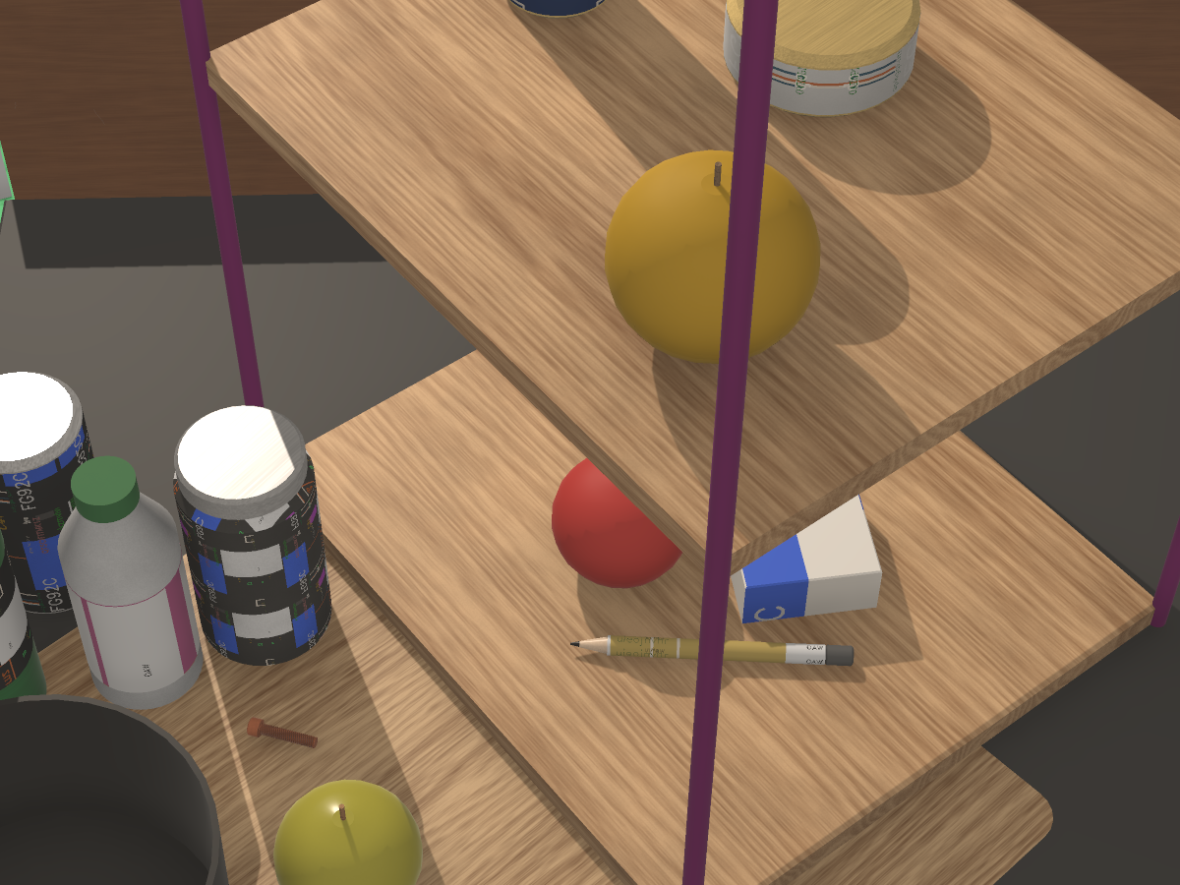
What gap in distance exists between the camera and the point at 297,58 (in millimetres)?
1042

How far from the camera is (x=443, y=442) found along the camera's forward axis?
50.08 inches

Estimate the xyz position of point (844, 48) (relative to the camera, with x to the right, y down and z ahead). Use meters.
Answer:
(0.109, -0.168, 0.994)

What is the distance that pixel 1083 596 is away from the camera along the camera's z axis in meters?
1.21

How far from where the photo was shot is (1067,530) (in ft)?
4.05

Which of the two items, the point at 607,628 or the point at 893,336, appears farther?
the point at 607,628

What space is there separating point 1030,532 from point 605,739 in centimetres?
26.1

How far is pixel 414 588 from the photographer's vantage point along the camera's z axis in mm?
1207

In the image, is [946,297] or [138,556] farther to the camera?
[138,556]

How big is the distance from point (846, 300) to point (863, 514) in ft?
0.90

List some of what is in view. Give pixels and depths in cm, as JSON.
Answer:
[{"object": "bolt", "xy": [279, 734], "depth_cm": 115.7}, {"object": "pen", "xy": [731, 650], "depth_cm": 117.1}]

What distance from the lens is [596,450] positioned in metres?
0.90

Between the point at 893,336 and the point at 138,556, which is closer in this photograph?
the point at 893,336

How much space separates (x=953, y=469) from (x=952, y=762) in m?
0.18

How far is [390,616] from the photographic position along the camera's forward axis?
1204 millimetres

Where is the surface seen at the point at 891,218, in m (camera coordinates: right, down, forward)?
(0.126, -0.094, 0.977)

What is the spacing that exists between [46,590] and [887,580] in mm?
434

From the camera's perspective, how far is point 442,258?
0.96 metres
